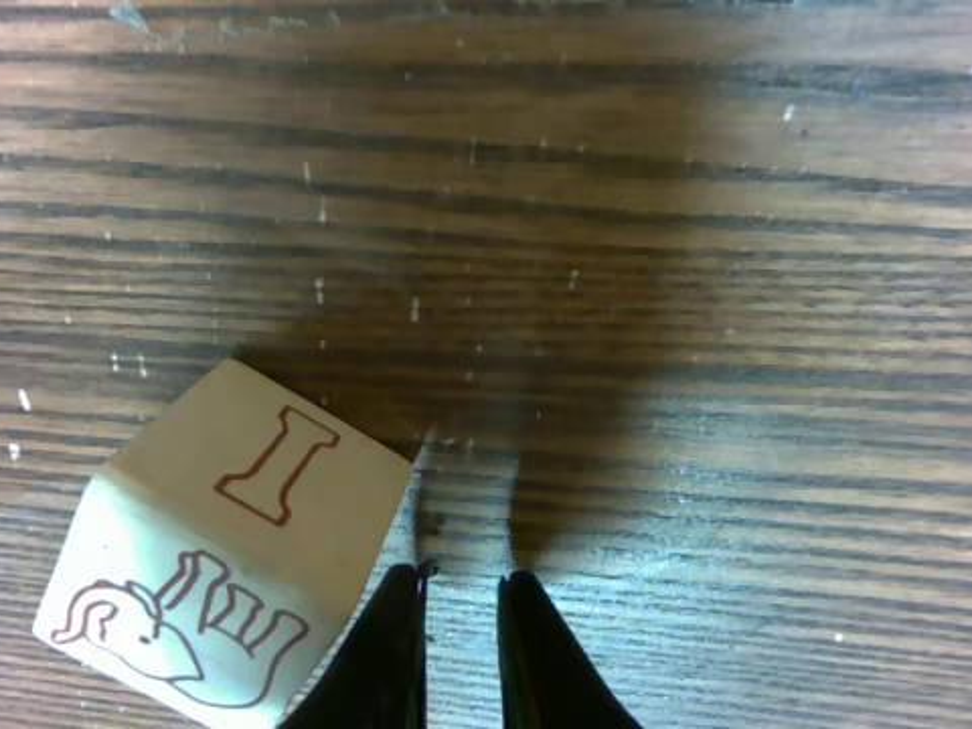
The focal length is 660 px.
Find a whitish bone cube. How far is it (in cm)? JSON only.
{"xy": [231, 523], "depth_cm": 7.4}
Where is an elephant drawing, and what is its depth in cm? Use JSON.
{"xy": [187, 628], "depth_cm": 7.3}
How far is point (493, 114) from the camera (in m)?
0.074
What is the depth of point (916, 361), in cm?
7.9
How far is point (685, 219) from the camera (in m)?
0.076
